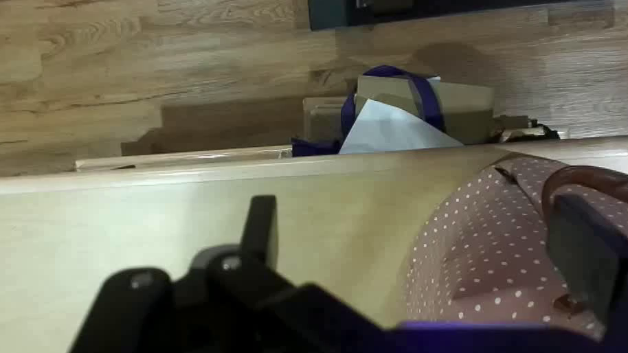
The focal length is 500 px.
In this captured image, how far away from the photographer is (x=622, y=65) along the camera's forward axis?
133.1cm

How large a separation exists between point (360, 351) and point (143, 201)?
0.759 m

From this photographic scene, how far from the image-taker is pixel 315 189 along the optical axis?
2.448ft

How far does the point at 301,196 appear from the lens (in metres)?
0.751

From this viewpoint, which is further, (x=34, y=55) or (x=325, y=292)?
(x=34, y=55)

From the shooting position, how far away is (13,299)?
0.852 m

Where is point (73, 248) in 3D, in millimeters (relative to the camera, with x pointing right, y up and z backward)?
(-386, -116, -821)

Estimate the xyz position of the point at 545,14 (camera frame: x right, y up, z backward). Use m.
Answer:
(0.623, 0.437, -1.342)

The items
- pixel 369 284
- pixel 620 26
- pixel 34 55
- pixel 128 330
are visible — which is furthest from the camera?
pixel 34 55

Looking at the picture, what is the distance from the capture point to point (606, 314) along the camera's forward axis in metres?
0.130

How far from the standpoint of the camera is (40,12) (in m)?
1.550

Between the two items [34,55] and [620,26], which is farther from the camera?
[34,55]

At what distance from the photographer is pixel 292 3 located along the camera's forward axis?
56.51 inches

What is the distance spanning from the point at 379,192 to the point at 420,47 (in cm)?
79.8

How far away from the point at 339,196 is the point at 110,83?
1.086 m

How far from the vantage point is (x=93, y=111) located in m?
1.565

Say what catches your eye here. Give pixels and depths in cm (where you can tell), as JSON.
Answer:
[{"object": "light wooden table", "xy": [119, 246], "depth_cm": 80.6}, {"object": "basket", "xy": [497, 246]}]

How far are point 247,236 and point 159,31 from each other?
1.509 meters
